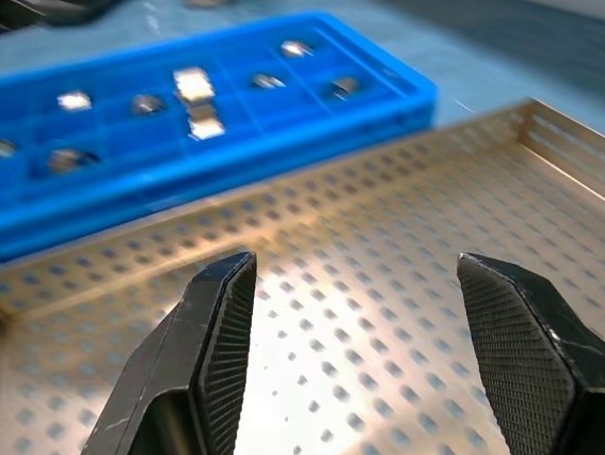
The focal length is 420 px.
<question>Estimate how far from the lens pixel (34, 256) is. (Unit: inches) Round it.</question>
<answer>9 inches</answer>
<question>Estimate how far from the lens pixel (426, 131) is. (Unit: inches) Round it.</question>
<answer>12 inches</answer>
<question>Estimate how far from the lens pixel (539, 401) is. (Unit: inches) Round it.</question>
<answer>3 inches</answer>
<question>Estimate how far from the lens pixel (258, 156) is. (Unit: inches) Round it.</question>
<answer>11 inches</answer>
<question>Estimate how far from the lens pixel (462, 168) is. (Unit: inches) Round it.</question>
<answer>12 inches</answer>
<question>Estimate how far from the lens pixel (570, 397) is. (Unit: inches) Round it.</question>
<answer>2 inches</answer>
